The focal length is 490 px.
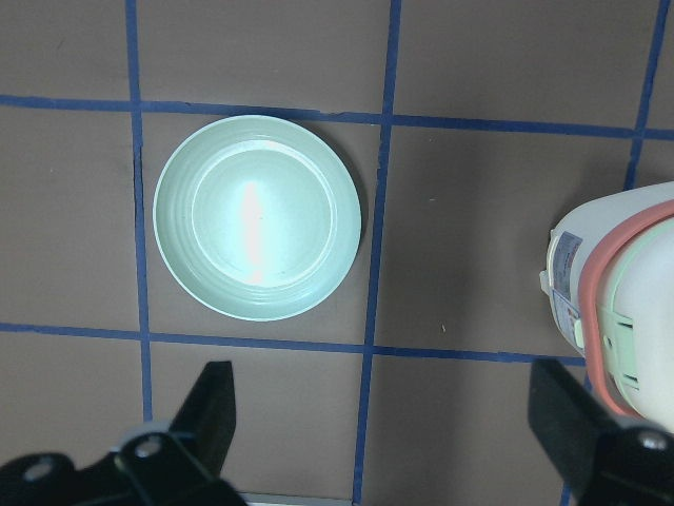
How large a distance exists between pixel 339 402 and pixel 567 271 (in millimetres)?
267

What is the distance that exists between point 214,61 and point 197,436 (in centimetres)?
43.3

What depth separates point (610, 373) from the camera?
34.9 cm

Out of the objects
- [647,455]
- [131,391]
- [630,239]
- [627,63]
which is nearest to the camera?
[647,455]

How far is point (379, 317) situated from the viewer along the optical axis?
1.663ft

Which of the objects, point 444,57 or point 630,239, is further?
point 444,57

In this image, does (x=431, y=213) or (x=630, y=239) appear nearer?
(x=630, y=239)

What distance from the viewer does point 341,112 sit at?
47.3 cm

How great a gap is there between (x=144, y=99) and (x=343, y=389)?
1.171ft

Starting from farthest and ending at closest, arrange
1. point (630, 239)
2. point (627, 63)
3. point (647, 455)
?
point (627, 63), point (630, 239), point (647, 455)

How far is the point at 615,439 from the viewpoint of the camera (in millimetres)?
105

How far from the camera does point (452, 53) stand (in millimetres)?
462

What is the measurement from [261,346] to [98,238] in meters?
0.20

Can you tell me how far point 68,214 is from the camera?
49.5 cm

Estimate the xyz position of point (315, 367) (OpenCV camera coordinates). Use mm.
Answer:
(-28, 122, 518)

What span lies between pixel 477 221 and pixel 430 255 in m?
0.06

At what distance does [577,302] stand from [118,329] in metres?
0.44

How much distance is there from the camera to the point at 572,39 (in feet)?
1.50

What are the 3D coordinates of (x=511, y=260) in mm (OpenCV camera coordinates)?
(172, 9, 494)

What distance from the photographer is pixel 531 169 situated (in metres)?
0.48

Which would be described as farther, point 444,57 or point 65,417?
point 65,417

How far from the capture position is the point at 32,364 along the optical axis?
1.719ft

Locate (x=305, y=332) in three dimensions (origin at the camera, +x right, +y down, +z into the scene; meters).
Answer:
(-0.037, 0.084, 0.512)
